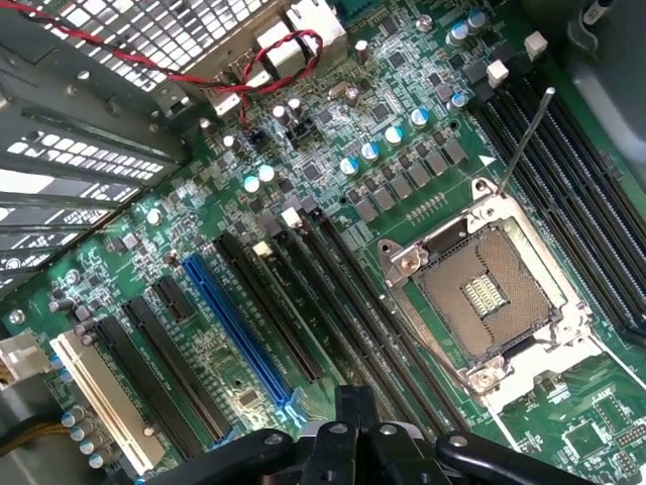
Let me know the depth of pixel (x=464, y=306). 20 cm.
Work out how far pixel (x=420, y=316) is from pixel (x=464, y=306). 2 cm.
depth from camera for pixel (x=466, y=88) 20 cm.
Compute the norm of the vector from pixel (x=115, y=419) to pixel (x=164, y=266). 8 cm.
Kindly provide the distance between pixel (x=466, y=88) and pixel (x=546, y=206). 7 cm.
